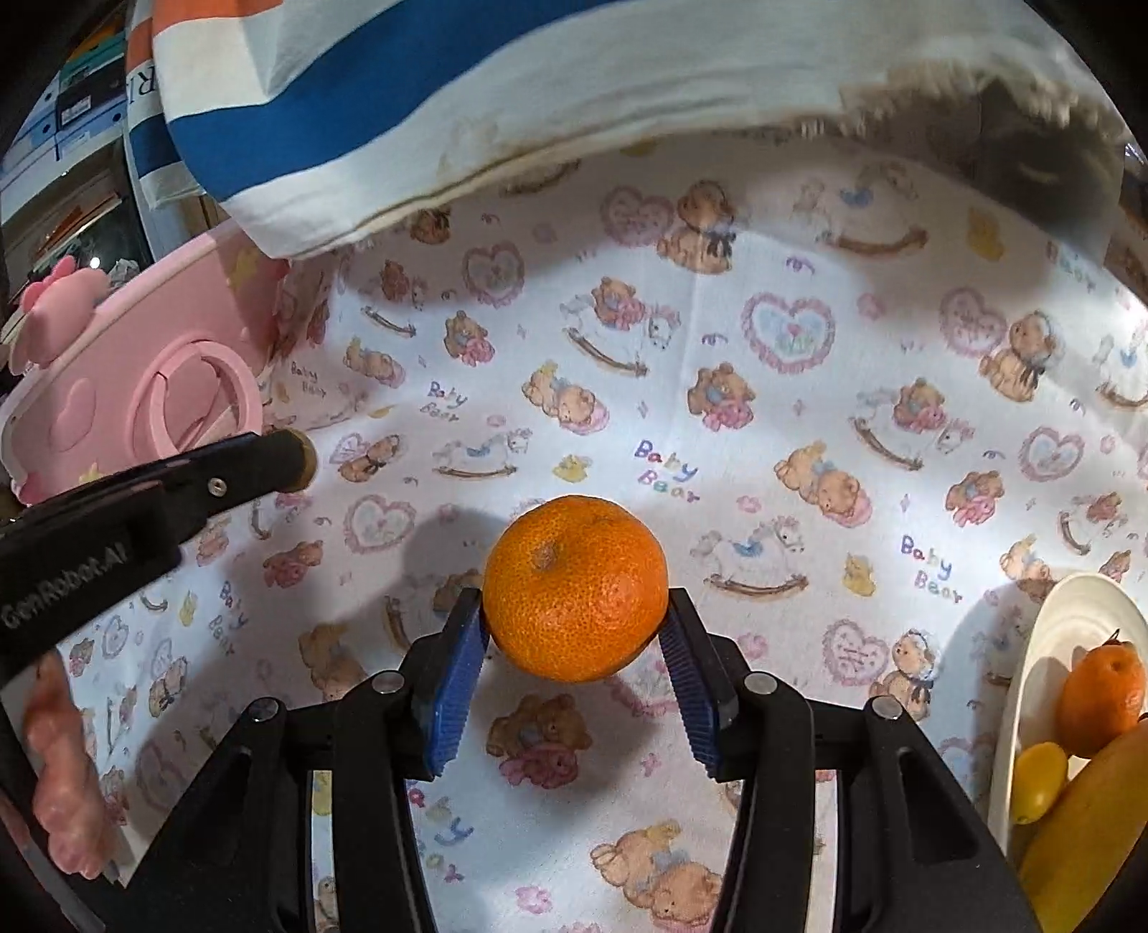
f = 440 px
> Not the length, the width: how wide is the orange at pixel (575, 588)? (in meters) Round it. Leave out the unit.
0.05
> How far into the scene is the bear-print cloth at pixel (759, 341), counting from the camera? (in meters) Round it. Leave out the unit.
0.15
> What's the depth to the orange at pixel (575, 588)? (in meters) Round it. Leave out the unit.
0.10
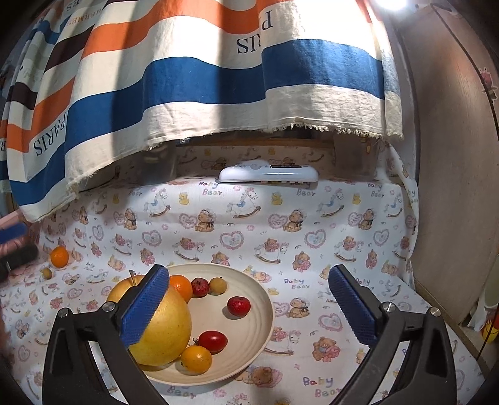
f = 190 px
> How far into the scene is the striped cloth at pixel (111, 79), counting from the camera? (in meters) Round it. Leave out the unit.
0.17
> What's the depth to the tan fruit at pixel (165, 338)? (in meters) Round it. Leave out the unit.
0.11
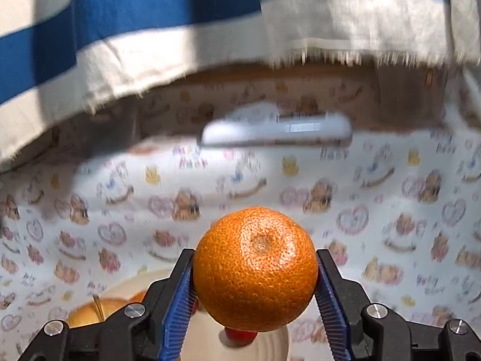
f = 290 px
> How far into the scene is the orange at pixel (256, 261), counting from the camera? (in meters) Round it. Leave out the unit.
0.09
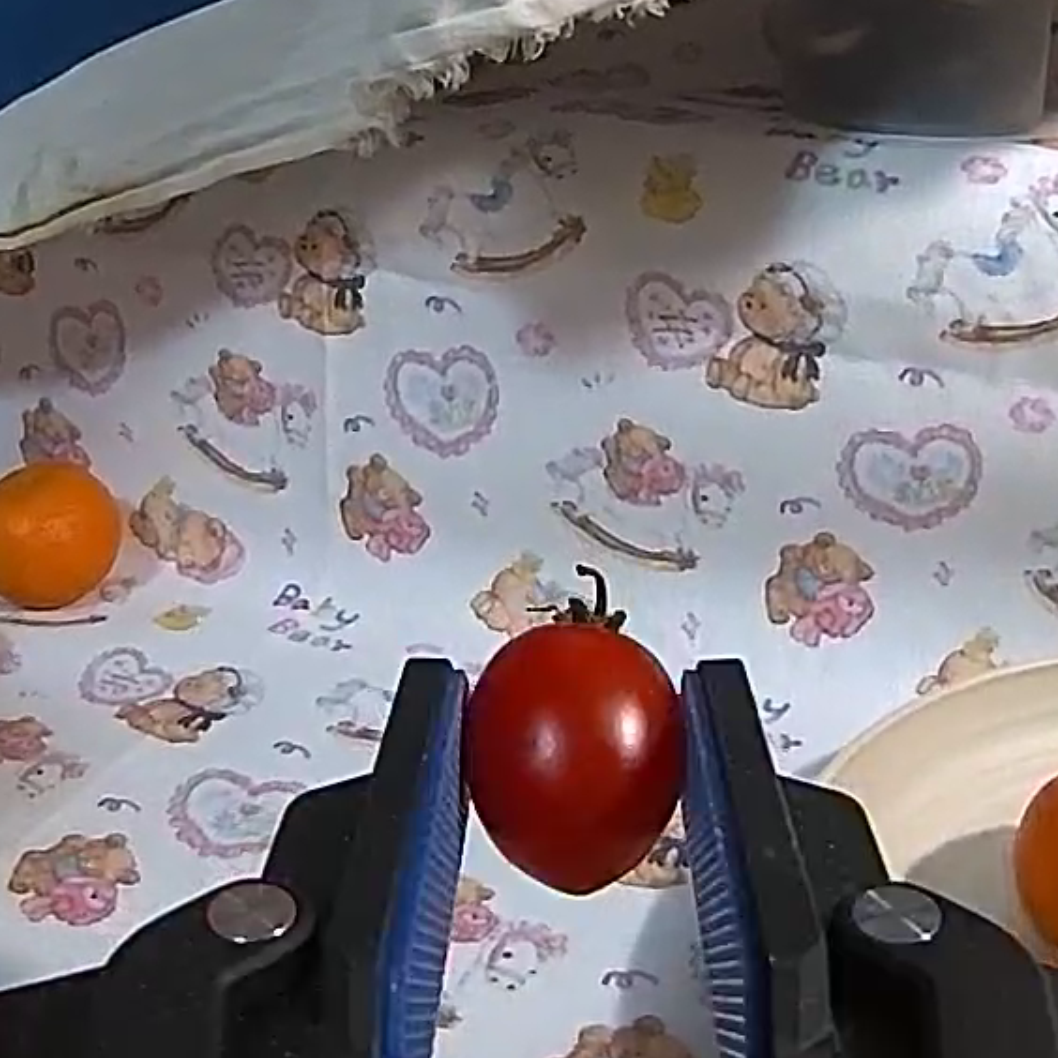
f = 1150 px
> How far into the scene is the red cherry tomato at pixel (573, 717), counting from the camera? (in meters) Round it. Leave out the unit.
0.11
